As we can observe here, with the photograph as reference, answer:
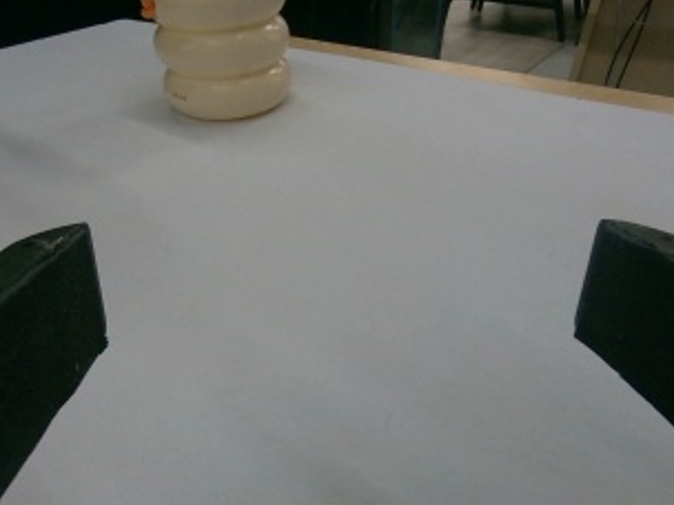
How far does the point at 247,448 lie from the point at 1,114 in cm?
38.8

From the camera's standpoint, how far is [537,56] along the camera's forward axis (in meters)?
2.842

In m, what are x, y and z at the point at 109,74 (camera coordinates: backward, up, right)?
(-0.466, 0.179, -0.228)

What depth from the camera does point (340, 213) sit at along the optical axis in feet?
0.867

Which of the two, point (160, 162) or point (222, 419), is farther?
point (160, 162)

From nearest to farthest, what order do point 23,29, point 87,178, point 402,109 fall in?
point 87,178 → point 402,109 → point 23,29

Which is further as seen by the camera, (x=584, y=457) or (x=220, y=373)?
(x=220, y=373)

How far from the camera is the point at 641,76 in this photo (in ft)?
4.429

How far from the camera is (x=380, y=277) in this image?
0.728 ft

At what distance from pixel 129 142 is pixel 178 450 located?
254 mm

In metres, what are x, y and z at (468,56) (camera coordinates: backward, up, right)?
(-2.850, 1.147, 0.764)

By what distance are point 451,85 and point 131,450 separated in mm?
380

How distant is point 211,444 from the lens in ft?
0.514

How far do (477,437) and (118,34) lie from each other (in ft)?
2.096

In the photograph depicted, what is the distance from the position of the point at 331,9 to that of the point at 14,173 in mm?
1353

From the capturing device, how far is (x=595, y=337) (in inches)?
3.60

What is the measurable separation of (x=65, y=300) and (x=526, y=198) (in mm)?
251

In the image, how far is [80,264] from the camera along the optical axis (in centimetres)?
8.0

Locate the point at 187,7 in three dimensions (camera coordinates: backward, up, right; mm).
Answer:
(-309, 162, -99)

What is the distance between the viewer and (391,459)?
6.01 inches

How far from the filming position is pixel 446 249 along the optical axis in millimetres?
239

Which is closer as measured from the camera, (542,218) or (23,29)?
(542,218)

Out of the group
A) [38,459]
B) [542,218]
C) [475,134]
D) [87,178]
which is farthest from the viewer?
[475,134]
